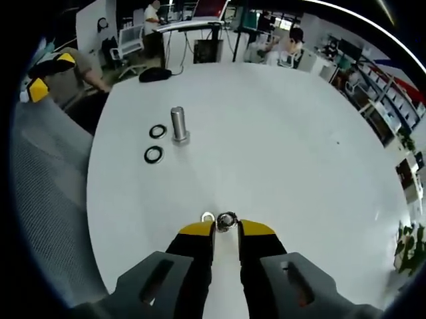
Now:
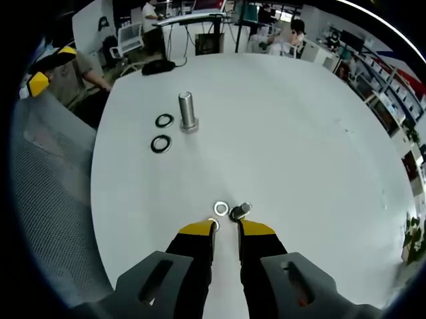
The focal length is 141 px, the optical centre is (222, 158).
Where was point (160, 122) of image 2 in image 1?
[154, 133]
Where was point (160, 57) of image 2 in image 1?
[159, 61]
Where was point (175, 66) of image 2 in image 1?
[171, 74]
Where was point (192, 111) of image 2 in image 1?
[183, 125]
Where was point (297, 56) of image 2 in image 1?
[295, 65]
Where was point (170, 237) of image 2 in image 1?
[161, 243]
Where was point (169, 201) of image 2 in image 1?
[160, 209]
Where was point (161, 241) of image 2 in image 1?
[152, 246]
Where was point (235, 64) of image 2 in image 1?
[232, 74]
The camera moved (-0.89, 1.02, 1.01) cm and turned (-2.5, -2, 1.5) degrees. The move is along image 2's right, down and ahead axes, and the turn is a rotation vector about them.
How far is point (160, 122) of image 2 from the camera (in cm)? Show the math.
Match in image 1: (154, 133)
Lens distortion: too large to triangulate
Estimated depth ~ 22.9 cm
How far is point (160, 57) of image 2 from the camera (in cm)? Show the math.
Match in image 1: (159, 61)
Lens distortion: too large to triangulate
Estimated depth ~ 212.6 cm
